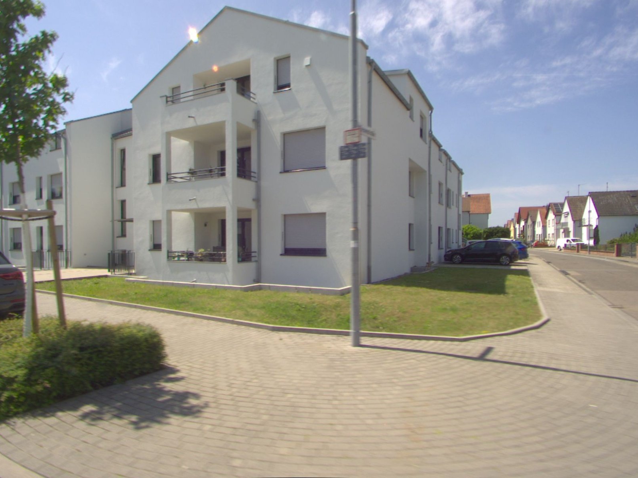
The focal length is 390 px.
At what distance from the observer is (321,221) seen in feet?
45.0

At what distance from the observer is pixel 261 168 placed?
14.6 metres

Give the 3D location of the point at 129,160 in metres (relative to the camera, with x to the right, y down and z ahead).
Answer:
(-10.86, -4.32, 21.97)

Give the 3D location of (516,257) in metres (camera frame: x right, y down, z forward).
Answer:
(11.43, 1.06, 23.37)

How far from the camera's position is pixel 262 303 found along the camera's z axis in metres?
10.00

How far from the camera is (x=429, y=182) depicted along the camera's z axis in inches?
897

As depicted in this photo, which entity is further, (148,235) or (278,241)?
(148,235)

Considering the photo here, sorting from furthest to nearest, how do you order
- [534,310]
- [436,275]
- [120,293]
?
[436,275]
[120,293]
[534,310]

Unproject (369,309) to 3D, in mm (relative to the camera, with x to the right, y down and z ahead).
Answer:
(1261, 1727, 10006)

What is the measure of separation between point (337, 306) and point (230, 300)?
280 centimetres

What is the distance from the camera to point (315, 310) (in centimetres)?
1002

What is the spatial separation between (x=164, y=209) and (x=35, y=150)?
1047 cm

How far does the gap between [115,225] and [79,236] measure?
2.18 metres

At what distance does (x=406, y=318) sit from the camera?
8849 mm

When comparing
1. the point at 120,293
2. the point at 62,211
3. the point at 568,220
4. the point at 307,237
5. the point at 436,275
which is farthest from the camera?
the point at 568,220

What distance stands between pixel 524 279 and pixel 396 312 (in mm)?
8233

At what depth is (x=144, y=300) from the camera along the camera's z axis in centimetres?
945

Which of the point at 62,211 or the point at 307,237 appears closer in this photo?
the point at 307,237

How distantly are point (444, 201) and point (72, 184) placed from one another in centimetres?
2284

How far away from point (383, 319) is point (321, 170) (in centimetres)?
602

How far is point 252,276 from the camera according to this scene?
1432cm

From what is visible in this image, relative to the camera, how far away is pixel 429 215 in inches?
897
